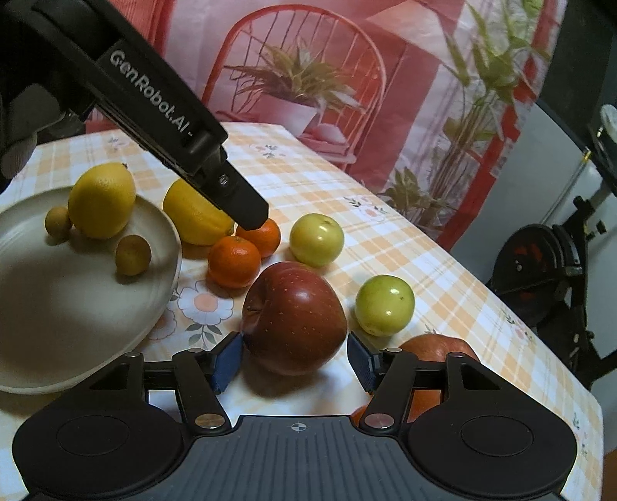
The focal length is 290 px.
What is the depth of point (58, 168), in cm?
25.6
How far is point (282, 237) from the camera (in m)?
0.278
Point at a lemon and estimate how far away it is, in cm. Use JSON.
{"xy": [101, 199], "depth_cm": 16.8}
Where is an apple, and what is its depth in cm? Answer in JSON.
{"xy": [294, 322], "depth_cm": 13.8}
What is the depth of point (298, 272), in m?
0.143
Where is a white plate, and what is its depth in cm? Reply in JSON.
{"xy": [69, 315], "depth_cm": 14.3}
